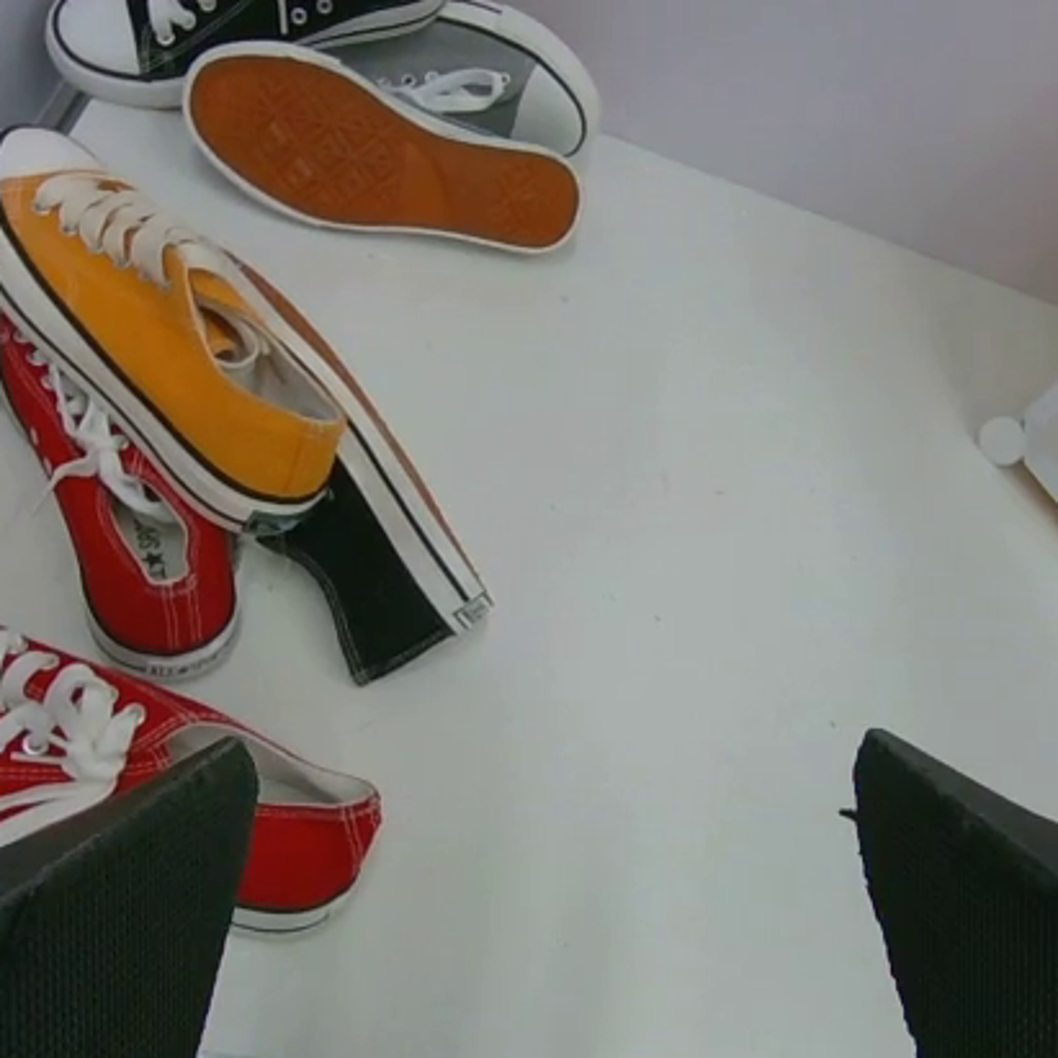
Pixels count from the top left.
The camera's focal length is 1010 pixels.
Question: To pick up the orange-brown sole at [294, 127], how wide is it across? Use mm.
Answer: 72 mm

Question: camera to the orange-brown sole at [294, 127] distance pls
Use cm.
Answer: 60.2 cm

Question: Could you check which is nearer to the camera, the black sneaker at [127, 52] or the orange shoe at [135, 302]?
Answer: The orange shoe

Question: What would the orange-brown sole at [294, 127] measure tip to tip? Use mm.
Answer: 245 mm

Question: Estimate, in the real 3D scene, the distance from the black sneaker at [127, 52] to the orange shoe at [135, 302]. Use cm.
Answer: 28.0 cm

